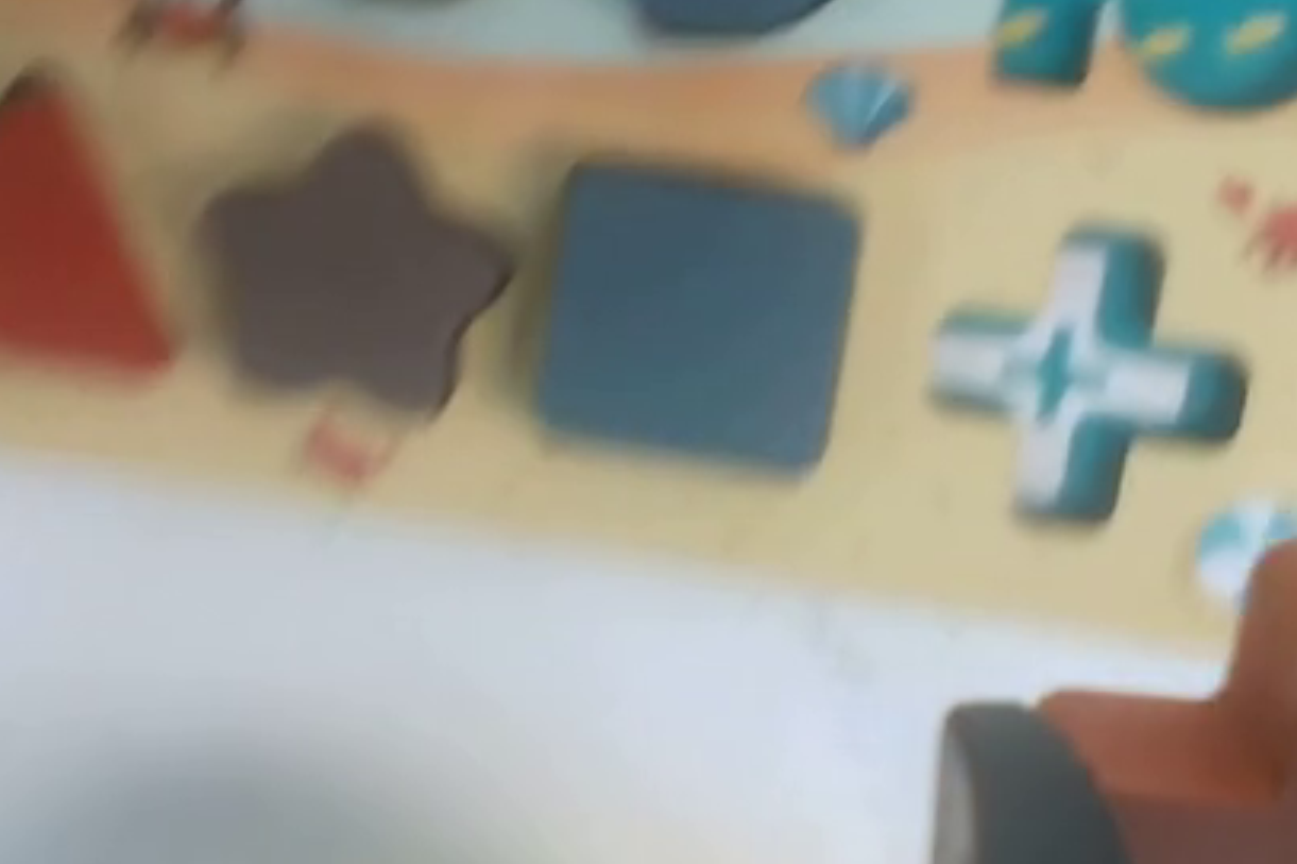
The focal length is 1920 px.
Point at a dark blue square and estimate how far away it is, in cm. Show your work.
Pixel: (696, 336)
Endpoints: (556, 291), (842, 338)
Span in pixels = √((842 - 556)² + (338 - 291)²) = 290 px
Physical span ≈ 3.3 cm
Distance from the camera = focal length × physical span / span in pixels = 1920 × 3.3 / 290 = 21.8 cm
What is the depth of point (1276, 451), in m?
0.224
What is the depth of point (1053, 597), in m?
0.228
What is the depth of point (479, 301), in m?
0.220
